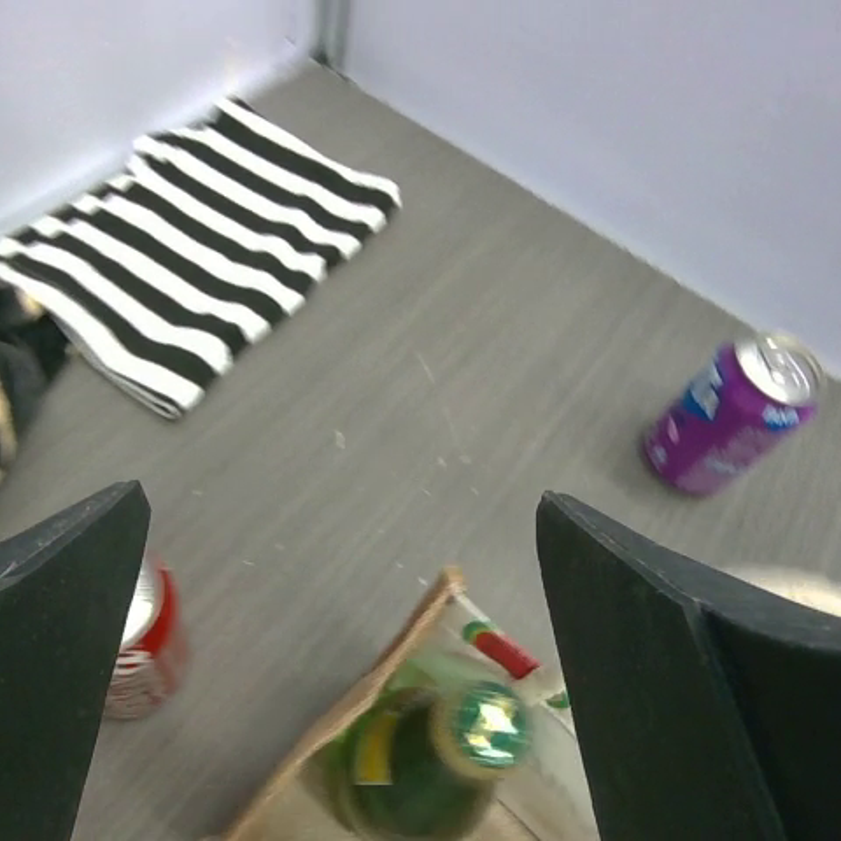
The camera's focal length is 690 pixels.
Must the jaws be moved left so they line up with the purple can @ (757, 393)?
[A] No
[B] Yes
A
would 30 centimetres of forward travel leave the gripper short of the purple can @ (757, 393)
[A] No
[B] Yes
A
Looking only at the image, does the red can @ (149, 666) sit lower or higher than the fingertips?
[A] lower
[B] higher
A
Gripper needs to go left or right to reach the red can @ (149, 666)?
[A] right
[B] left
B
